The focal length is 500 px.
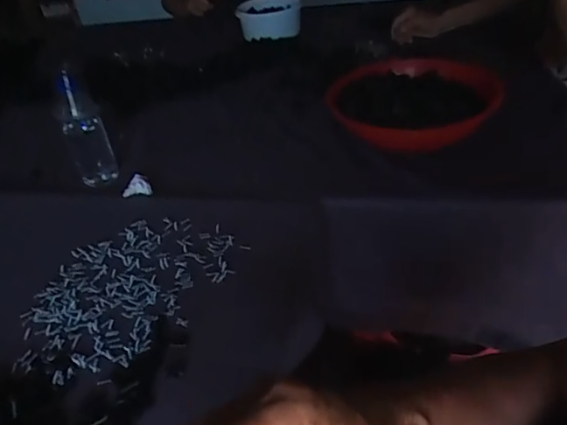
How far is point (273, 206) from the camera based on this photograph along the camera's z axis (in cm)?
67.2

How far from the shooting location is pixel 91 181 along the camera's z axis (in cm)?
80.5

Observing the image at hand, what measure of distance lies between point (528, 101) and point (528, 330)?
342 millimetres

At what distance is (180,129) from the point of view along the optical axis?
1162 mm

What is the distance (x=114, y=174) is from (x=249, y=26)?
0.58m

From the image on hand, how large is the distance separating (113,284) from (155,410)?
19.0 centimetres

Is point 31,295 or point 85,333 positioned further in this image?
point 31,295

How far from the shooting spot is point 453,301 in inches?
29.63

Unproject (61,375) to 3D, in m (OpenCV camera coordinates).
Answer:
(-0.215, 0.158, 0.483)

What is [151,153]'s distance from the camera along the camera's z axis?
90.5 centimetres

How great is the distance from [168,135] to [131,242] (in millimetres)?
561

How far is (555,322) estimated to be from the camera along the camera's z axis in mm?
738

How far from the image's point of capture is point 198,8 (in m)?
1.40

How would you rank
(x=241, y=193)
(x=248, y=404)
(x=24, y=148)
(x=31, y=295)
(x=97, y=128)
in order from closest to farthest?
(x=248, y=404) < (x=31, y=295) < (x=241, y=193) < (x=97, y=128) < (x=24, y=148)

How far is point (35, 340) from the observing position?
1.721 ft

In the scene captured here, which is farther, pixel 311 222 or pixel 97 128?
pixel 97 128

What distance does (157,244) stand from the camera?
63.6cm

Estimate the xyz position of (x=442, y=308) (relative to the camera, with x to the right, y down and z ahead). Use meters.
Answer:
(0.243, 0.147, 0.762)

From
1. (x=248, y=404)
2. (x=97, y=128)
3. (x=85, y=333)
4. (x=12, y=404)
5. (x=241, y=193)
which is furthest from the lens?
(x=97, y=128)

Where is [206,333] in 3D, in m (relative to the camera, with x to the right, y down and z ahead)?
(-0.078, 0.123, 0.504)

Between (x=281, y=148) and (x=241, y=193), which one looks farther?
(x=281, y=148)

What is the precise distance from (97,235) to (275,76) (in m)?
0.57

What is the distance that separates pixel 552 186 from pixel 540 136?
13.5 centimetres
